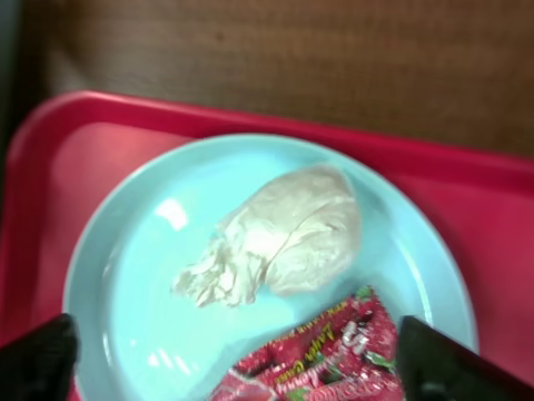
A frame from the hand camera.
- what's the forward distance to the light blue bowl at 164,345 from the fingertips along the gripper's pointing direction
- 65 mm
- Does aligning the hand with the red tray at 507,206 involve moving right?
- yes
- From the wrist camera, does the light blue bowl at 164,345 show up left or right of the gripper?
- left
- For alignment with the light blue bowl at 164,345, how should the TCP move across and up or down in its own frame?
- left: 37 mm; down: 74 mm
